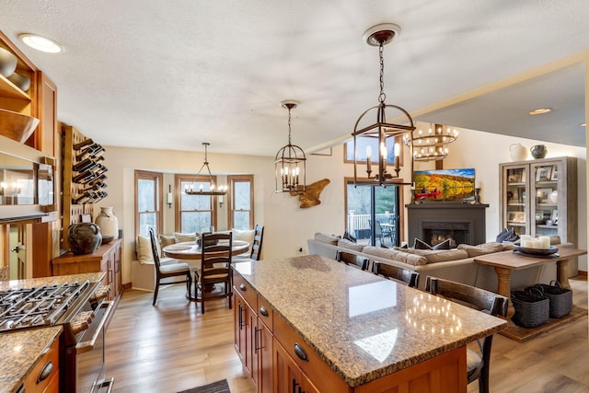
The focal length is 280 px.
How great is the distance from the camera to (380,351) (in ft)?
3.55

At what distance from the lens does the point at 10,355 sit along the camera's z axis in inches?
42.9

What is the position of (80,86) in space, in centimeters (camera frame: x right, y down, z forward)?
(-176, -90, 229)

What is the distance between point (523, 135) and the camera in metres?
3.89

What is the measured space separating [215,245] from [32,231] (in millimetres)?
1915

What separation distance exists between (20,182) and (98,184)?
286cm

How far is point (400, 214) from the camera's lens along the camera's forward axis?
24.3 ft

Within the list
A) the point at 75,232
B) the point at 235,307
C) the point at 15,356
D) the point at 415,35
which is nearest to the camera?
the point at 15,356

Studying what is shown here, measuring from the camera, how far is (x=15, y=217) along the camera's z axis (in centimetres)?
155

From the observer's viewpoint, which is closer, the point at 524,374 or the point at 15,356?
the point at 15,356

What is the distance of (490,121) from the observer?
10.4 feet

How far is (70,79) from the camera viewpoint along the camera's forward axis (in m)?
2.15

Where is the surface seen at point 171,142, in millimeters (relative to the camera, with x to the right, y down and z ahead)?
(-1942, -858, 4398)

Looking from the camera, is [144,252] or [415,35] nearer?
[415,35]

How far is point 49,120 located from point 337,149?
530cm

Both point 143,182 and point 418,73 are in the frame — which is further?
point 143,182

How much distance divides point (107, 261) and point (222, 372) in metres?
2.05

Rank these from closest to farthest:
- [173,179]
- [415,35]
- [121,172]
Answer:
[415,35], [121,172], [173,179]

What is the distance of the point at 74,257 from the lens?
2994 mm

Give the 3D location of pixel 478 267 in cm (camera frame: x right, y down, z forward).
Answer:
(219, 85, 332)

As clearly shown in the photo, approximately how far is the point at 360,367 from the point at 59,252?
3.61 m

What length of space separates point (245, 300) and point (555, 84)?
2.96 metres

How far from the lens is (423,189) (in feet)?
23.6
